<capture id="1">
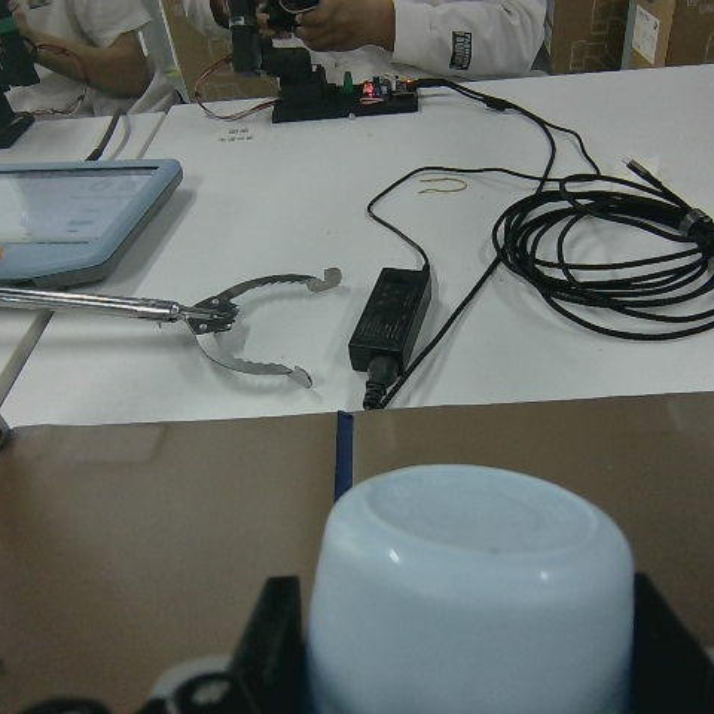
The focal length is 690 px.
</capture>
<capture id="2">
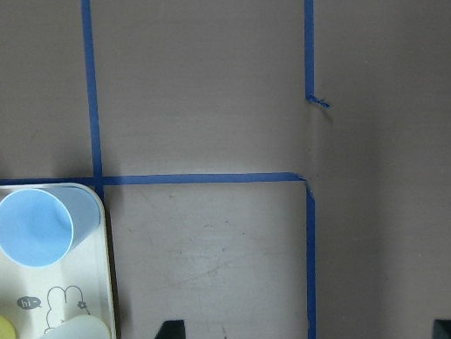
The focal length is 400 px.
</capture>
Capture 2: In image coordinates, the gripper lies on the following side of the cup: right.
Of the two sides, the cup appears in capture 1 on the right.
